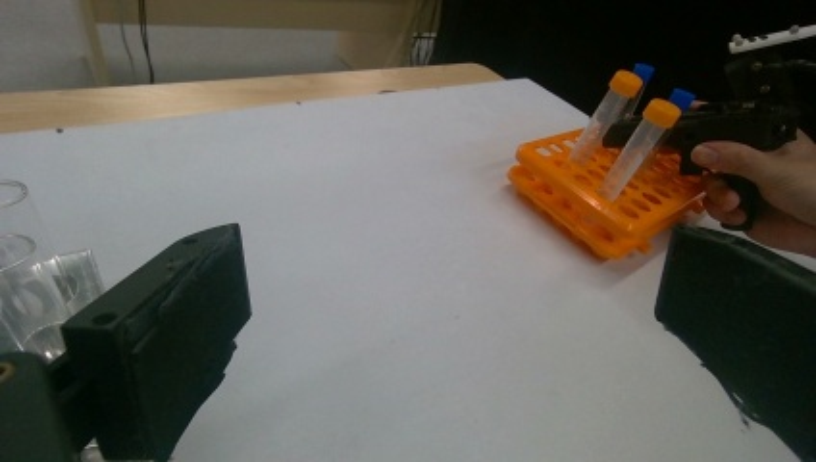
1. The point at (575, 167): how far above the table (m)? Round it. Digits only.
0.05
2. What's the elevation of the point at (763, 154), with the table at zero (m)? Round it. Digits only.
0.11
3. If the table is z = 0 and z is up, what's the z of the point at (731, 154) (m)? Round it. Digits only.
0.10
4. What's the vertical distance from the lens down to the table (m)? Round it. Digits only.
0.21
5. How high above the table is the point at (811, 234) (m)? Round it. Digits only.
0.07
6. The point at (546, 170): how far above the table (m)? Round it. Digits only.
0.04
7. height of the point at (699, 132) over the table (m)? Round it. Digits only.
0.10
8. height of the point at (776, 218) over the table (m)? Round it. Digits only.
0.07
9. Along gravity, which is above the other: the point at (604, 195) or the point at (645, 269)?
point at (604, 195)
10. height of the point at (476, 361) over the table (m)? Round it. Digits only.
0.00
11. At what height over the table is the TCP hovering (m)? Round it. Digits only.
0.13
